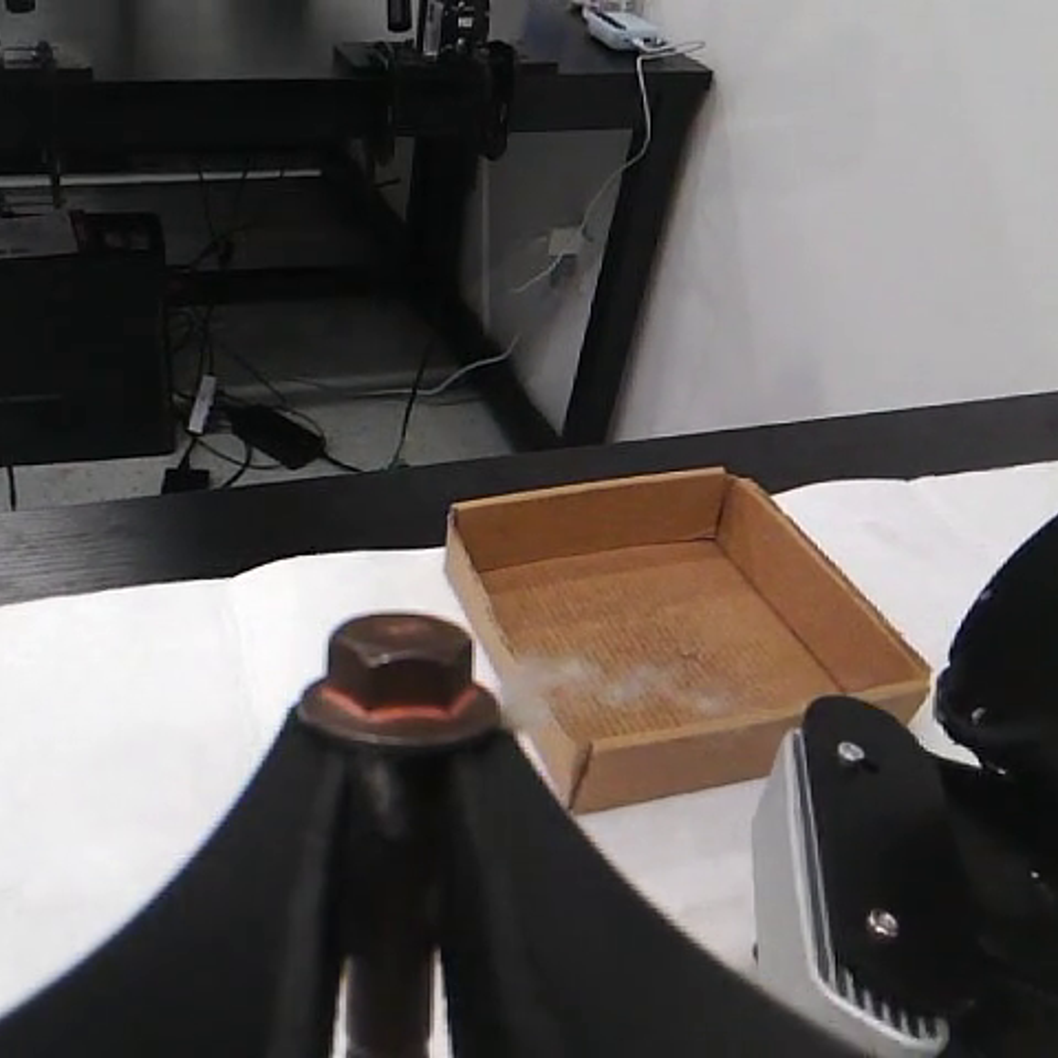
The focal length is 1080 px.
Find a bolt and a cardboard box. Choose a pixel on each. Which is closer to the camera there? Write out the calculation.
Bolt: at (411, 662), depth: about 10.8 cm
Cardboard box: at (741, 750), depth: about 42.9 cm
Depths: 10.8 < 42.9
Answer: bolt
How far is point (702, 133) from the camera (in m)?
1.391
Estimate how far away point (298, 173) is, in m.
2.881
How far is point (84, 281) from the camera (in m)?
1.708
